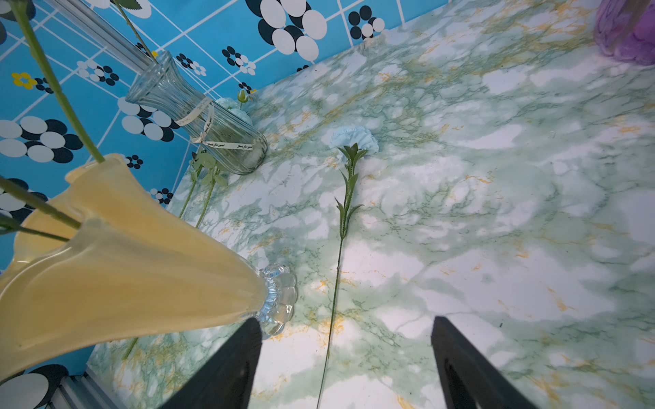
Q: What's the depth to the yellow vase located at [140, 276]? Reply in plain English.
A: 159 millimetres from the camera.
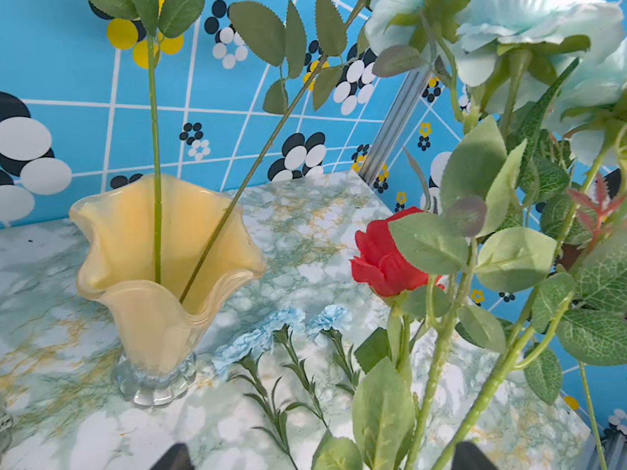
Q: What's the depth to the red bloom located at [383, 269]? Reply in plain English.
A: 248 millimetres from the camera.
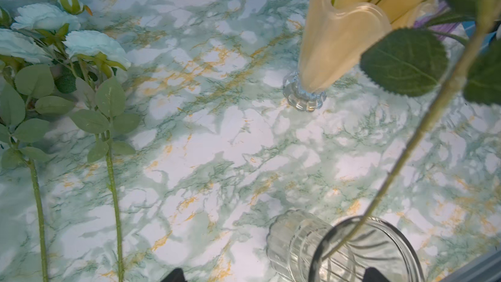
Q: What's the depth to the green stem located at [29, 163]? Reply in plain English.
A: 295 millimetres from the camera.
